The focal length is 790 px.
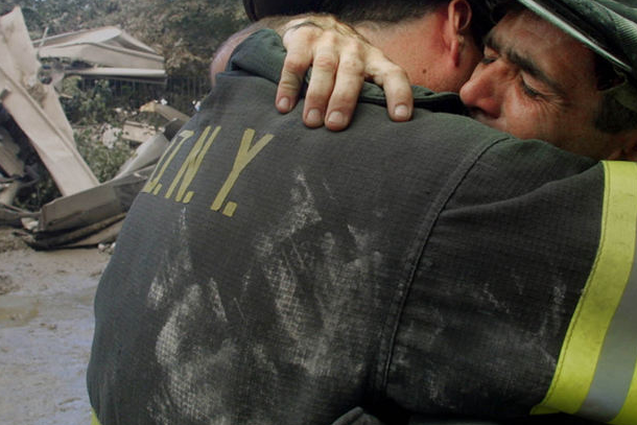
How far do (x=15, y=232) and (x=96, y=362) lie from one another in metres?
8.08

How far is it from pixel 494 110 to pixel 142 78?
591 inches

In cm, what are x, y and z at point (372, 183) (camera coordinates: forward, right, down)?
(95, 6, -4)

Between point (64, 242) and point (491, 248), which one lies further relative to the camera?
point (64, 242)

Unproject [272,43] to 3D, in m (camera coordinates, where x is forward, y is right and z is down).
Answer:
(1.28, -0.08, -0.28)

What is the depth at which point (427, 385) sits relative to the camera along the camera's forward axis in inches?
35.5

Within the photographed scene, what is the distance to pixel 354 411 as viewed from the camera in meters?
0.92

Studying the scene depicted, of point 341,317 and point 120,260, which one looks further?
point 120,260

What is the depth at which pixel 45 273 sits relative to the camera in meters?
7.41

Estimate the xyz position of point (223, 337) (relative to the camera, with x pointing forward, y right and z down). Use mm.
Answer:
(1007, -119, 157)

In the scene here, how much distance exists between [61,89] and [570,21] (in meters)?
13.7

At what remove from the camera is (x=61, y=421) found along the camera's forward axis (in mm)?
4056

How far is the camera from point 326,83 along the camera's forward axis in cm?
110

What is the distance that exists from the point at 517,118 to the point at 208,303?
0.61 m

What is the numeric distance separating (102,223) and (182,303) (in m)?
7.71

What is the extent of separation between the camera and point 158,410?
3.53 feet

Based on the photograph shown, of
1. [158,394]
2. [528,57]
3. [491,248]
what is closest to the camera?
[491,248]

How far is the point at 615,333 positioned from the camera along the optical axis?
2.83 feet

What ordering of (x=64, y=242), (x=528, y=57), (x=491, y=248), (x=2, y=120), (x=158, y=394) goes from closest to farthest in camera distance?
(x=491, y=248)
(x=158, y=394)
(x=528, y=57)
(x=64, y=242)
(x=2, y=120)

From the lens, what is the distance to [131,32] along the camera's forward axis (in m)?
20.4

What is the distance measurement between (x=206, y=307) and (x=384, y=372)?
0.25 meters

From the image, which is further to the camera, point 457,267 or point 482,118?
point 482,118

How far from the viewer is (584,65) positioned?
1246mm
